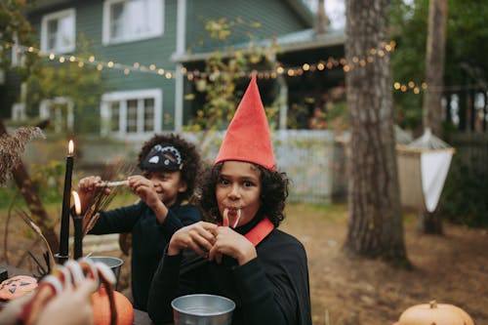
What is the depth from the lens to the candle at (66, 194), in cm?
108.4
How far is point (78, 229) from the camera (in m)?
1.011
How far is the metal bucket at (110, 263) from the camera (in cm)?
148.5
